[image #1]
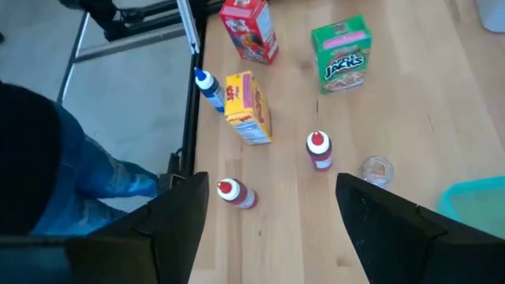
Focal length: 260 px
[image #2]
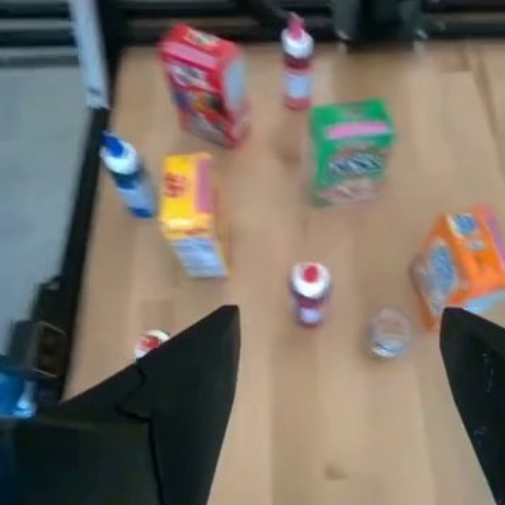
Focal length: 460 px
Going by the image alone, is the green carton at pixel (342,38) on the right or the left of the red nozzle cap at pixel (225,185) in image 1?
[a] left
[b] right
[b]

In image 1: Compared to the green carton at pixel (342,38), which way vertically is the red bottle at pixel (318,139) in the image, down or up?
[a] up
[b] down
[b]

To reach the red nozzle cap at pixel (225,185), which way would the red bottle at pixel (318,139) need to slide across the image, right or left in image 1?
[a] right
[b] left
[b]

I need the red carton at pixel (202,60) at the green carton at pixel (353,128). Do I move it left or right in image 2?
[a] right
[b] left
[a]

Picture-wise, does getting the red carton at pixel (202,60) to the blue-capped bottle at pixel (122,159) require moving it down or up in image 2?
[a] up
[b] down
[b]

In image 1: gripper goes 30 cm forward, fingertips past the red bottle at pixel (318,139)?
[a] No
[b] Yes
[b]

